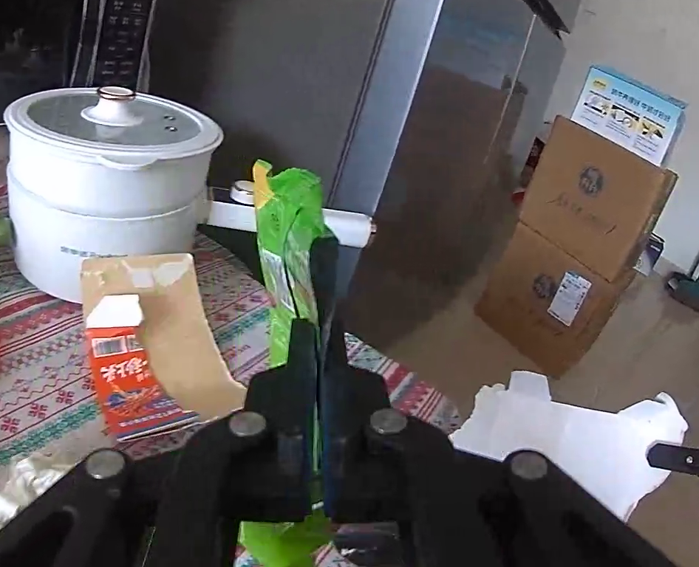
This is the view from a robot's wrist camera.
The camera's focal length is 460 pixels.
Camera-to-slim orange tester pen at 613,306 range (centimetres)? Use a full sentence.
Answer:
I can't find the slim orange tester pen in this picture.
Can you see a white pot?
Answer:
Yes.
